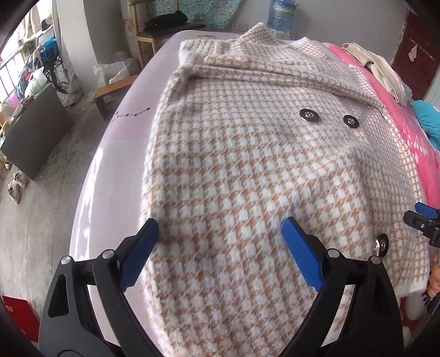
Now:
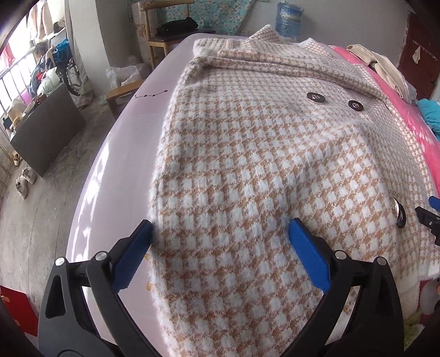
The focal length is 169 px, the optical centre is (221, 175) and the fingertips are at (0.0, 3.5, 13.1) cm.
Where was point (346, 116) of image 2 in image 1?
[340, 138]
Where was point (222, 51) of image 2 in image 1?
[209, 57]
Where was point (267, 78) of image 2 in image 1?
[258, 90]
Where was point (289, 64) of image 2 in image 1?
[282, 72]
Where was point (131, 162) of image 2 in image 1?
[117, 197]
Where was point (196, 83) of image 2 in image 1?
[180, 101]
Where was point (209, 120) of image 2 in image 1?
[193, 156]
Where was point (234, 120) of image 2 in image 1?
[219, 153]
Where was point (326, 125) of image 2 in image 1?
[318, 154]
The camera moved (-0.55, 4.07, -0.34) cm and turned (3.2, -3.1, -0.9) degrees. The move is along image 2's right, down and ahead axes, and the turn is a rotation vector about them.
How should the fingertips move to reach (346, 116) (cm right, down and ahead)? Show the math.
In image 1: (340, 138)
Lens distortion: too large to triangulate
Depth by eye: about 15.5 cm
Right of the camera: about 15.2 cm
Down from the camera: about -7.2 cm
From the fingertips = (right, down, depth) - fingertips = (15.2, -7.2, 15.5) - (0.0, 3.5, 13.1) = (15.2, -10.7, 2.4) cm
Is that point where the fingertips would close? no
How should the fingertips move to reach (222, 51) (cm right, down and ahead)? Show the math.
In image 1: (209, 57)
Lens distortion: too large to triangulate
Depth by eye: about 23.4 cm
Right of the camera: about 0.1 cm
Down from the camera: about -21.4 cm
From the fingertips = (right, down, depth) - fingertips = (0.1, -21.4, 23.4) - (0.0, 3.5, 13.1) = (0.1, -24.9, 10.3) cm
Is that point where the fingertips would close? no
